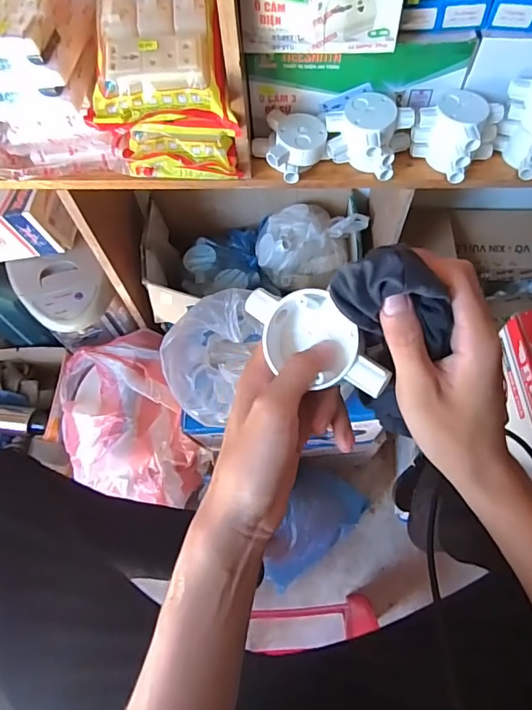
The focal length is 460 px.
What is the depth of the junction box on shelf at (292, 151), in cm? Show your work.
Opposite edges: (294, 113), (294, 184)
Actual span ≈ 9.4 cm
Span in the image = 184 − 113 = 71 px
Depth = focal length × actual span ÷ span in the image = 460 × 9.4 ÷ 71 = 60.9 cm
